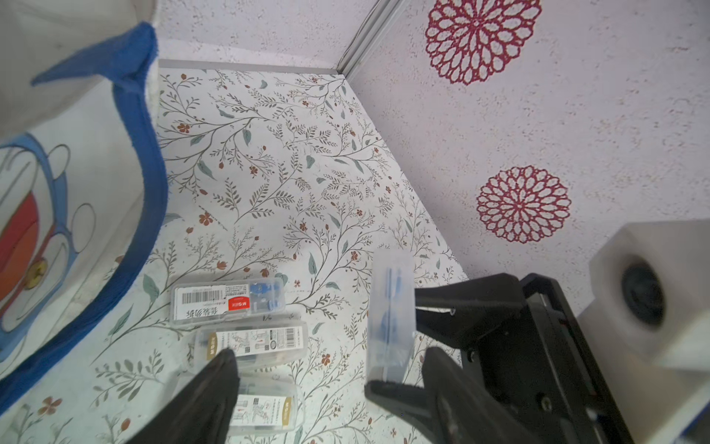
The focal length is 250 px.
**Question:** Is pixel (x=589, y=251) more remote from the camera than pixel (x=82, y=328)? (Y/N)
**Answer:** Y

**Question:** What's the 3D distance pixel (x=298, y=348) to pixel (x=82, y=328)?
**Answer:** Straight line: 8.0 inches.

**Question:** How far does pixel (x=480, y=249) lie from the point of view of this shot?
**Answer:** Looks like 25.7 inches.

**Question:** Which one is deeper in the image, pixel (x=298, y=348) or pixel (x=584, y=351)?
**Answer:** Pixel (x=298, y=348) is further.

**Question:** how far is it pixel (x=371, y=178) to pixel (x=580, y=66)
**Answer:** Just about 15.9 inches.

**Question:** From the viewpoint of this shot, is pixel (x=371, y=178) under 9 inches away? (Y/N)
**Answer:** N

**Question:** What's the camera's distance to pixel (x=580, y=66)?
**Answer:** The camera is 17.0 inches from pixel (x=580, y=66).

